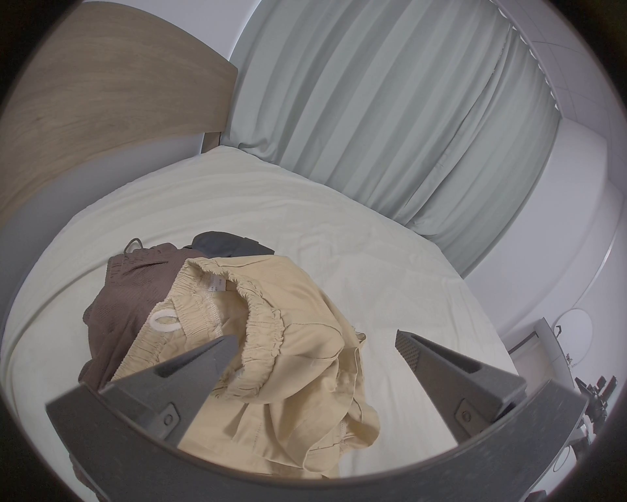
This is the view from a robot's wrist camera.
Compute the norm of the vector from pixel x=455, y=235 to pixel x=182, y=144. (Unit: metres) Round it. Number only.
2.17

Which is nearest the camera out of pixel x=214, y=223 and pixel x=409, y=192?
pixel x=214, y=223

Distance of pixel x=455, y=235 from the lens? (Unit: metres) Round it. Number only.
1.38

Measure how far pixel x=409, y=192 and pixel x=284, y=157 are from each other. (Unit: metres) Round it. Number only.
0.95

